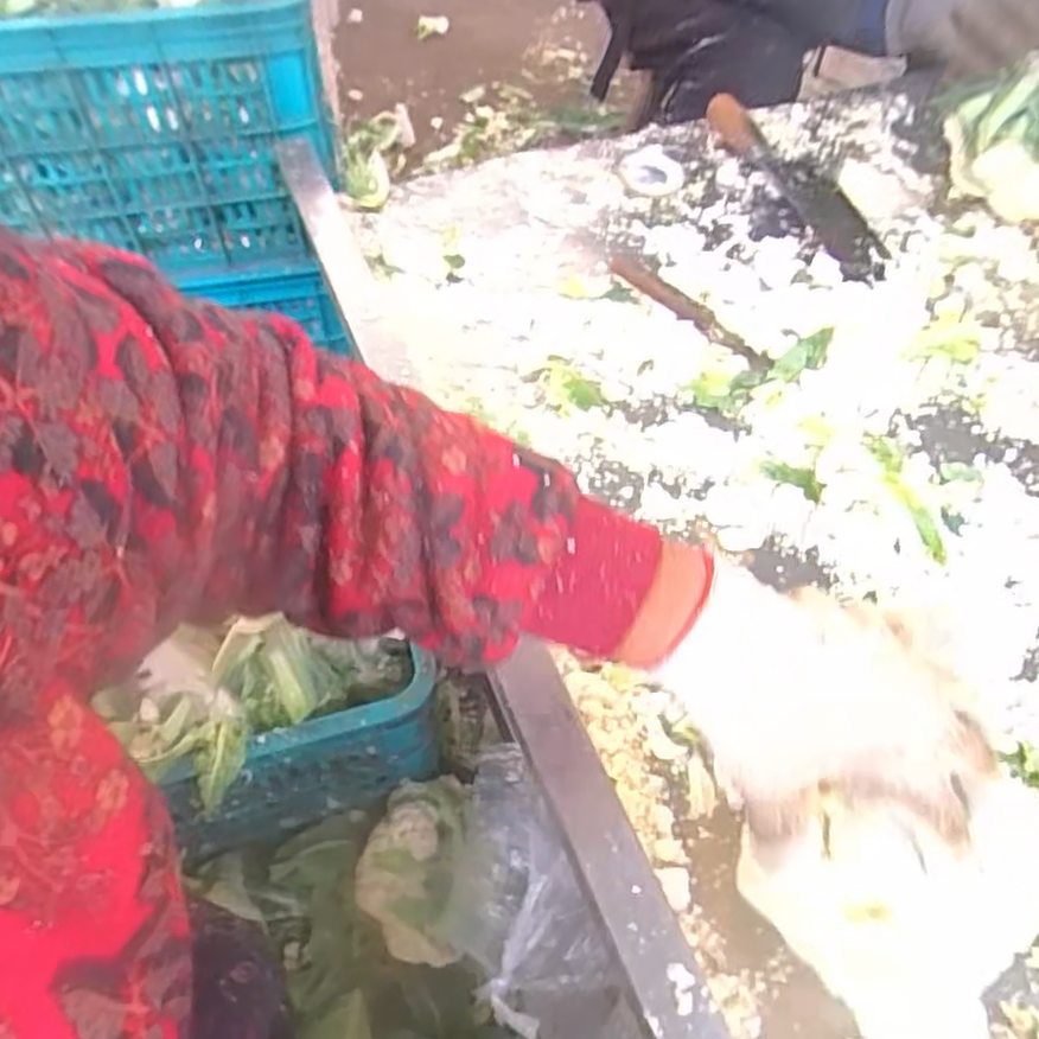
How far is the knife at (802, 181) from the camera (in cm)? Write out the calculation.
Edges: (713, 97), (883, 275)
True size across the line of sight ≈ 25.0 cm
Size in pixels = √((883 - 713)² + (275 - 97)²) = 246 px
Focal length ≈ 830 px
Depth = focal length × true size / size in pixels = 830 × 25.0 / 246 = 84.3 cm
